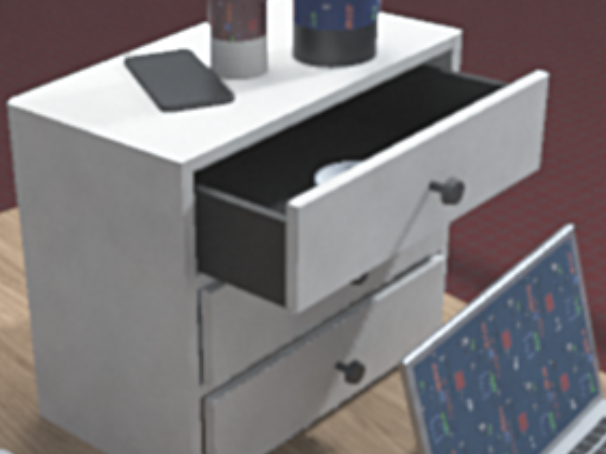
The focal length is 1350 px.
Seen from the camera, the point at <291, 156> lies at a depth of 1.49 m.
Going straight from the point at <492, 325> to the point at <18, 385> covers 0.55 m.
The point at <18, 385> and the point at <492, 325> differ in depth, and the closer of them is the point at <492, 325>.
From the lens, the point at <546, 448> is about 1.42 m away.
